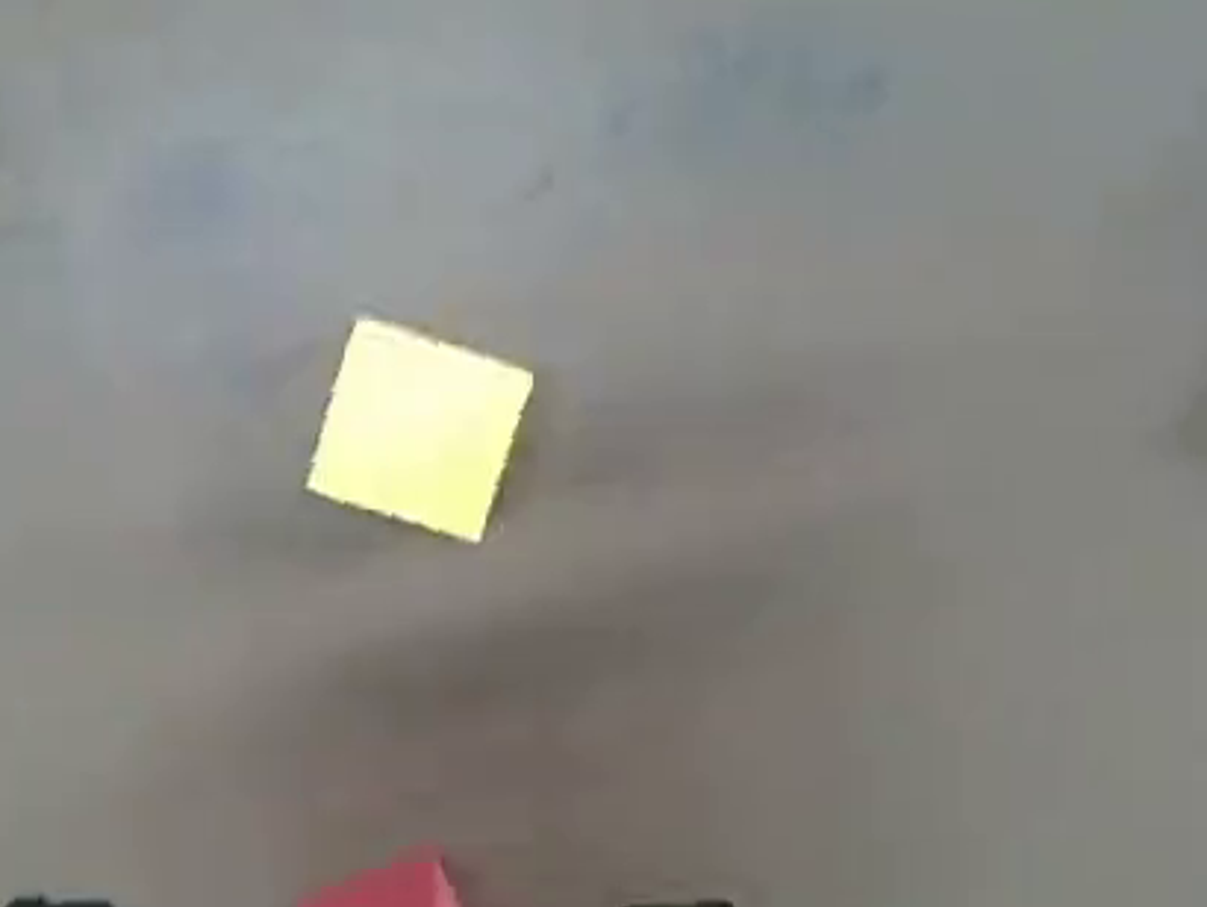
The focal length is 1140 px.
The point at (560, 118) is 0.000 m above the work surface.
